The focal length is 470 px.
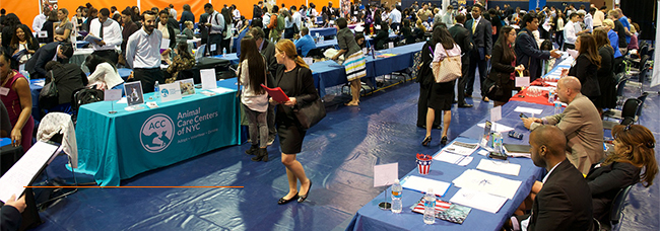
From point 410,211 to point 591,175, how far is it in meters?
1.28

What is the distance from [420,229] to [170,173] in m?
3.03

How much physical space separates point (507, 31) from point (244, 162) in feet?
10.8

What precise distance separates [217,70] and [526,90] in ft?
14.9

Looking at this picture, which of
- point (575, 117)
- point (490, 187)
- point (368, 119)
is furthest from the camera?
point (368, 119)

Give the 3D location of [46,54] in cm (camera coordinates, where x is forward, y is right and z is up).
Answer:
(615, -371, 80)

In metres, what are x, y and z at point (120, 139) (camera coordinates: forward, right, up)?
(4.27, -1.90, -0.22)

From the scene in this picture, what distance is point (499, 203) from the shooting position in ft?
8.56

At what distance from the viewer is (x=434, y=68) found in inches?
199

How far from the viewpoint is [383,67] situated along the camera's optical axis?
319 inches

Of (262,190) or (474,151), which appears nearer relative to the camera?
(474,151)

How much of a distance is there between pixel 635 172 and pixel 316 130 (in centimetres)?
383

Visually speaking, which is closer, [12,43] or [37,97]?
[37,97]

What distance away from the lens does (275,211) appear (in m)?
3.80

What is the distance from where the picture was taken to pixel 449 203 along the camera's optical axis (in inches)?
104

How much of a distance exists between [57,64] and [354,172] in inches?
151

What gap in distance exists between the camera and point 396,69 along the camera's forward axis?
862 cm

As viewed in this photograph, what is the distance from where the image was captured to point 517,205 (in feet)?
8.87

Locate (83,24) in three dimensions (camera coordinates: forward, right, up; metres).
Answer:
(11.02, -5.77, 2.13)

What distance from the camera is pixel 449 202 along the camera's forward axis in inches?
104

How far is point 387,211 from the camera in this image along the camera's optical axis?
8.37 feet

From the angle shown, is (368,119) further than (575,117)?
Yes

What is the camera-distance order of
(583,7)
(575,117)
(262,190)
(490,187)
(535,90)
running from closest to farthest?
(490,187)
(575,117)
(262,190)
(535,90)
(583,7)
